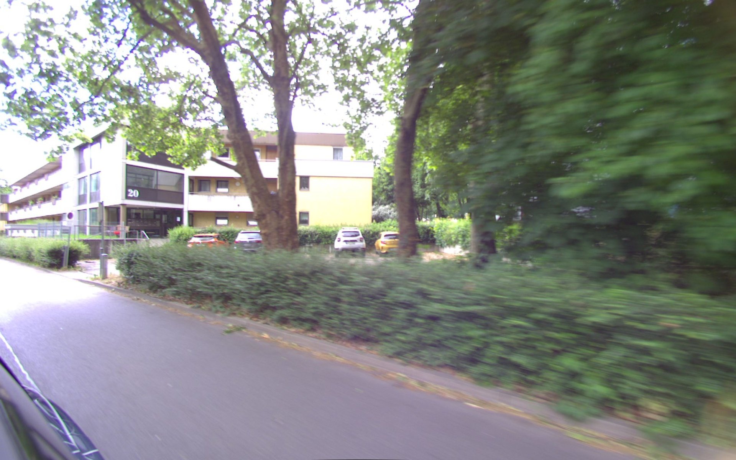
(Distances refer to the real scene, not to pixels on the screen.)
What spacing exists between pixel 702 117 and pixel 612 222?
6.58 ft

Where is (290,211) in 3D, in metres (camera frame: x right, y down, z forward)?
(-1.67, -0.38, 8.85)

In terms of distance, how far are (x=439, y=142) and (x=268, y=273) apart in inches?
171

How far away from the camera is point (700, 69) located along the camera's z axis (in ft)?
7.50

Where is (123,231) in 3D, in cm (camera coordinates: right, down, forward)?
(-1569, 17, 2514)

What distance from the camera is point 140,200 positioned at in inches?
1087

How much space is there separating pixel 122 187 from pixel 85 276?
1425 cm

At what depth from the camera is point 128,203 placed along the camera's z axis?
26753 mm

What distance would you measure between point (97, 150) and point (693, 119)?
37065 millimetres

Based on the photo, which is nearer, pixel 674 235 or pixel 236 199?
pixel 674 235

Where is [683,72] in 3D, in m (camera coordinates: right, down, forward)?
(1.96, -0.93, 2.33)

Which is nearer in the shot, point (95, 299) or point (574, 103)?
point (574, 103)

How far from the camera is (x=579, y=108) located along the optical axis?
257 cm

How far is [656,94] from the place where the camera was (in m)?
2.34

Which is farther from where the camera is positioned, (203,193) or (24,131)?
(203,193)

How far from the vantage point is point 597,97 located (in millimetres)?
2502

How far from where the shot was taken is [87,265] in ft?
62.6

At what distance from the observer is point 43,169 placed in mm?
45343

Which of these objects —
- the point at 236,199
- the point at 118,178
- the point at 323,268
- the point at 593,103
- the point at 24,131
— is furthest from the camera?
the point at 236,199

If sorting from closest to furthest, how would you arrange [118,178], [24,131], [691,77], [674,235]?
1. [691,77]
2. [674,235]
3. [24,131]
4. [118,178]

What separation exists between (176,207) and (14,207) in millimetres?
52969

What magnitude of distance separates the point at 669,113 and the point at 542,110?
812 mm

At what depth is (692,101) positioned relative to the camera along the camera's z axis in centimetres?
228
